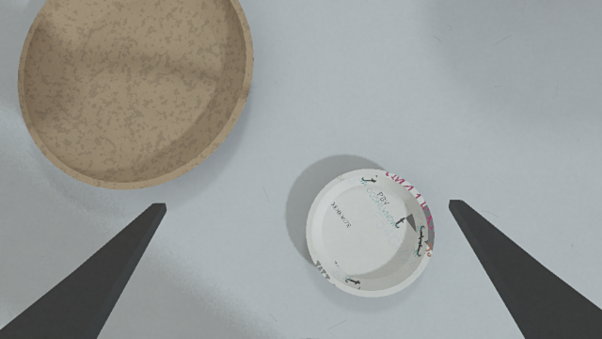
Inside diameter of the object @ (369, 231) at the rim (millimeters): 65 millimetres
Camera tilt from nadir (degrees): 10 deg
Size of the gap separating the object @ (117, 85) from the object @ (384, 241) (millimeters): 64 millimetres
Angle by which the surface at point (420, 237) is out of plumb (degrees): 35 deg
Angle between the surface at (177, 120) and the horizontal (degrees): 0 deg
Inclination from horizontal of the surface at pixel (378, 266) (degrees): 0 deg
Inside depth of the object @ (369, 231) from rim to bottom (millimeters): 8 millimetres
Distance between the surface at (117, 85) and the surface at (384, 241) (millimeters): 200 millimetres
